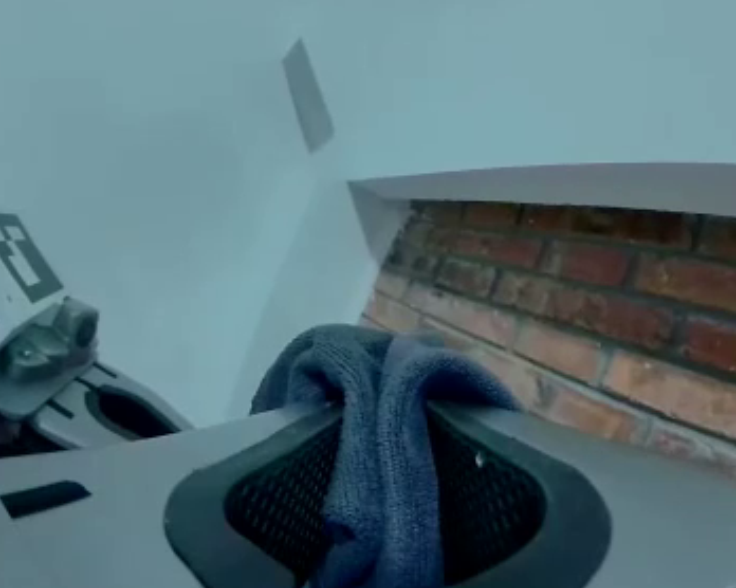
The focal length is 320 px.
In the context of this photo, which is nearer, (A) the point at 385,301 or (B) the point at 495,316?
(B) the point at 495,316

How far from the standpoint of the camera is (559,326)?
0.36 m

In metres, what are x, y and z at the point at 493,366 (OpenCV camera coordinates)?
(0.170, 0.103, 0.420)

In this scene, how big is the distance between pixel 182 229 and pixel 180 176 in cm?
10.4

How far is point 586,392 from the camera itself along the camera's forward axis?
313 mm

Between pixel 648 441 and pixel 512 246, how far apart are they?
305 mm

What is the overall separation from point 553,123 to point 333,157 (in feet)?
1.50

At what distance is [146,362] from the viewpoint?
57.8cm

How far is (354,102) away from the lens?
1.796 ft

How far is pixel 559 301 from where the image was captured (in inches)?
14.49

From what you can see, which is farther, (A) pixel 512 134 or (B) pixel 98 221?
(B) pixel 98 221

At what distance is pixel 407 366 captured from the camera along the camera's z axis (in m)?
0.10

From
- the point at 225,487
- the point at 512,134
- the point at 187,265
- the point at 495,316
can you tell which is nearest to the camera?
the point at 225,487

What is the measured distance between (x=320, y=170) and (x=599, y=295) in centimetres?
54.5

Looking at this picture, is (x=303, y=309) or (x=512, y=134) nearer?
(x=512, y=134)

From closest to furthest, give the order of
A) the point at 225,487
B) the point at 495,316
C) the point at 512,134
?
the point at 225,487 < the point at 512,134 < the point at 495,316

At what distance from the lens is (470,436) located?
81 millimetres

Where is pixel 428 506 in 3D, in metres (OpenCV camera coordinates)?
(0.018, 0.068, 0.093)

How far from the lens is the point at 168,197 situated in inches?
21.58

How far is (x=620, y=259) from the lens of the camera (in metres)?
0.31

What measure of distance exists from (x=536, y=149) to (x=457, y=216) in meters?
0.28

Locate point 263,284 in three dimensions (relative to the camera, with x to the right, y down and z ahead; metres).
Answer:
(-0.213, -0.016, 0.638)

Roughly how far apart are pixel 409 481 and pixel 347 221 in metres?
0.60
